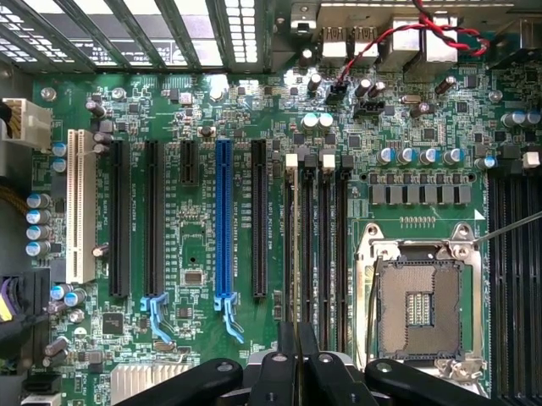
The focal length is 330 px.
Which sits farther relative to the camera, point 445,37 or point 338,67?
point 338,67

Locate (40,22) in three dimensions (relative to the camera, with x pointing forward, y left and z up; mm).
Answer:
(151, 105, 85)

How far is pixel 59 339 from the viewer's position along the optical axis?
0.635ft

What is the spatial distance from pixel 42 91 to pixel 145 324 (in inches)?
5.98

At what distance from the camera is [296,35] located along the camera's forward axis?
0.19 m

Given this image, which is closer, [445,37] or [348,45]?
[445,37]

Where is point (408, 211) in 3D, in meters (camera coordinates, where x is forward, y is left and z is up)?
(0.202, -0.084, -0.003)

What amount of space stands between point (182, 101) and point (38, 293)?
0.14m

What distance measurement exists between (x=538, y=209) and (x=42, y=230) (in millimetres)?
295

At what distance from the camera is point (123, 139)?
19.8 cm

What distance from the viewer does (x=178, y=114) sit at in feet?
0.66

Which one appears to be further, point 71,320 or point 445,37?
point 71,320

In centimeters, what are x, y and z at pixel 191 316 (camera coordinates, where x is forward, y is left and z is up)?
(19.8, 4.7, -6.6)

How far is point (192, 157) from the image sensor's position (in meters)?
0.20

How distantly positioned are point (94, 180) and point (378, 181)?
17.0 centimetres

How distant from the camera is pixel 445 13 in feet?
0.57

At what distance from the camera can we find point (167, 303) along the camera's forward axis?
198 mm

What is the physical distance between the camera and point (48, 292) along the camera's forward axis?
194 mm

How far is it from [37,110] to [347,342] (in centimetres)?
22.3

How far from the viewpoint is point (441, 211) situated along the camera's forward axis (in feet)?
0.66

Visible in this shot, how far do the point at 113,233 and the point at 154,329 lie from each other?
0.194ft
